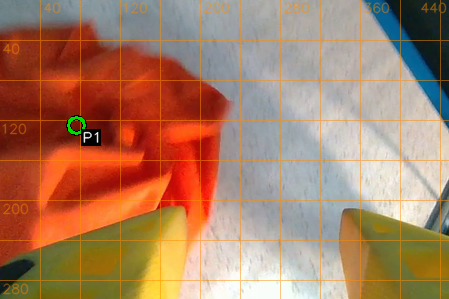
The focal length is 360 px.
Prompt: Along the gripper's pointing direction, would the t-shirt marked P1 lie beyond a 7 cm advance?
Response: Yep.

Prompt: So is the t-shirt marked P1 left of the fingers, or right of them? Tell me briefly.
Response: Left, as far as I can tell.

